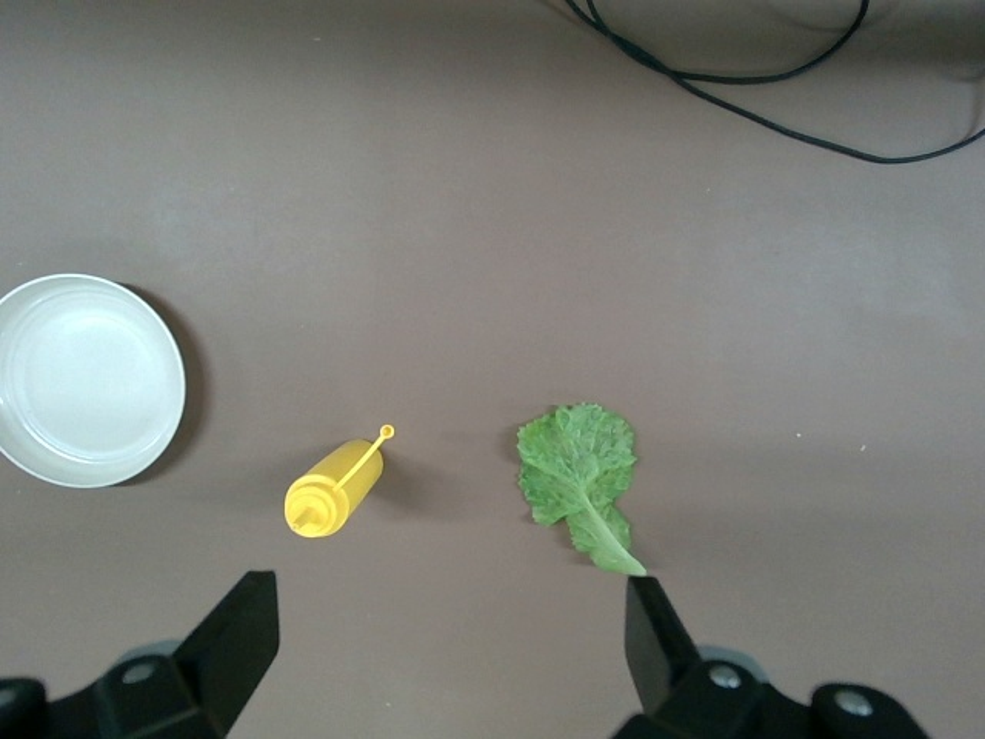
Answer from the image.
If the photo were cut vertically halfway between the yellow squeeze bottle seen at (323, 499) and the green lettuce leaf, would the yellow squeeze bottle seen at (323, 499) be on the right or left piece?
Left
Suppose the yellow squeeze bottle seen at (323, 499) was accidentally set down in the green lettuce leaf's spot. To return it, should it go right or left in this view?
Left
